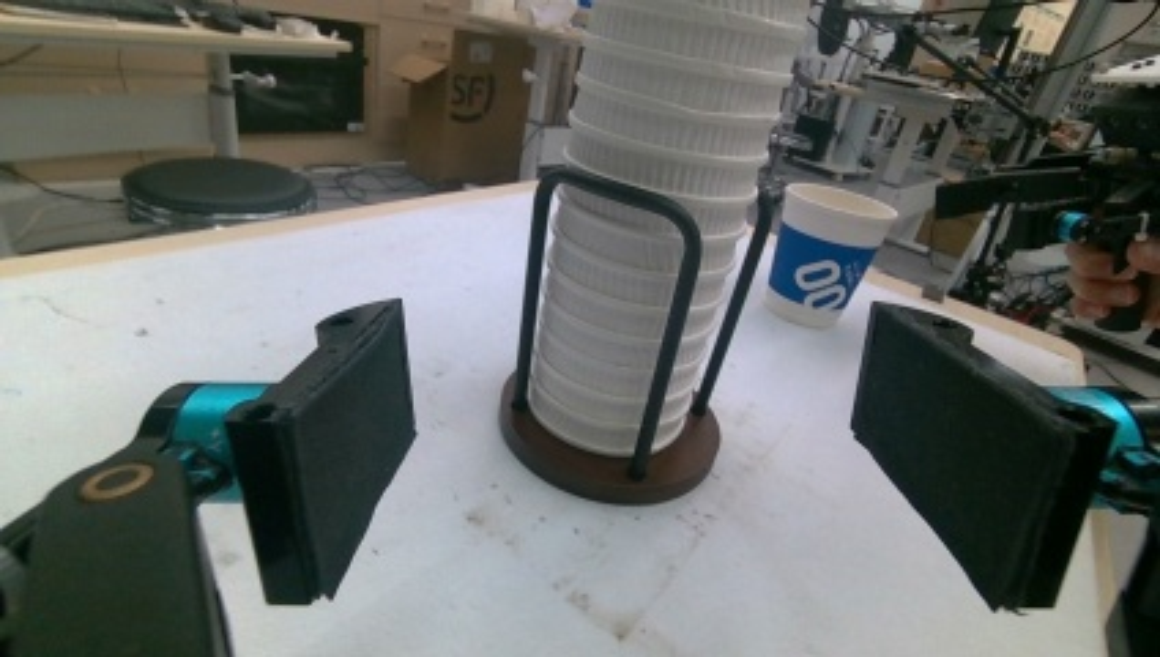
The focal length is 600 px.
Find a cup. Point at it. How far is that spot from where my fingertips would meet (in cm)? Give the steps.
Where the fingertips would meet: at (630, 367), depth ≈ 11.4 cm
Cup: at (835, 223), depth ≈ 40.4 cm
Forward = object depth - fingertip depth = 40.4 - 11.4 = 29.0 cm
Right of the fingertips ≈ 16.4 cm
Down from the fingertips ≈ -7.9 cm
Total distance = sqrt(forward^2 + right^2 + down^2) = sqrt(29.0^2 + 16.4^2 + (-7.9)^2) = 34.2 cm
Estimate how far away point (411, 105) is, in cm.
265.5
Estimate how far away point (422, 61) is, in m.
2.511
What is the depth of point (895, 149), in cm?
250.8
